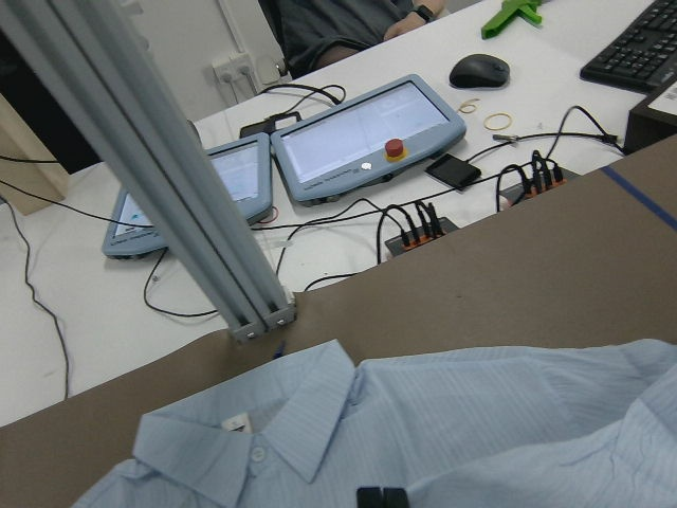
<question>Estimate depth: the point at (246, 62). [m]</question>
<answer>I'd estimate 2.199 m.</answer>
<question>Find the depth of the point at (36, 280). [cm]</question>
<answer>About 84.6 cm.</answer>
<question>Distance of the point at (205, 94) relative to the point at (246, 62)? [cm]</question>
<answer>Close to 23.8 cm.</answer>
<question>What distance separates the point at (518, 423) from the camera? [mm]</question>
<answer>Estimated at 376 mm.</answer>
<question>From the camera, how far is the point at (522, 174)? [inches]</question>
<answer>Roughly 24.5 in from the viewpoint.</answer>
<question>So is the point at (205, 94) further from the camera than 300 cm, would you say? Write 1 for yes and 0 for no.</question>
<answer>0</answer>
